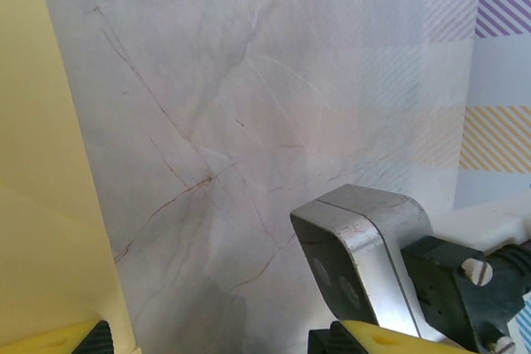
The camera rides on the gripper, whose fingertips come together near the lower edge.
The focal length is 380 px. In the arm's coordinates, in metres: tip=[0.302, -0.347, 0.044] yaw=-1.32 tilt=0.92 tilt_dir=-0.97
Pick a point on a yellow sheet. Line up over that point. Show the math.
Yellow sheet: pixel (11, 263)
Spot straight below the gripper: (144, 309)
Offset right in the image ≈ -0.034 m
Offset up in the image ≈ 0.023 m
Image right, in the arm's axes = (cos(yaw), sin(yaw)) = (cos(-1.32), sin(-1.32)) = (0.248, -0.969)
Image up, in the arm's axes = (-sin(yaw), cos(yaw)) = (0.969, 0.248)
Move = offset right × image right + offset up × image up = -0.034 × (0.248, -0.969) + 0.023 × (0.969, 0.248) = (0.014, 0.039) m
Goal = tip + move = (0.302, -0.347) + (0.014, 0.039) = (0.316, -0.308) m
Distance to move = √(0.014² + 0.039²) = 0.041 m
Lined up before moving (within 0.02 m)? 0.041 ≥ 0.02, so no
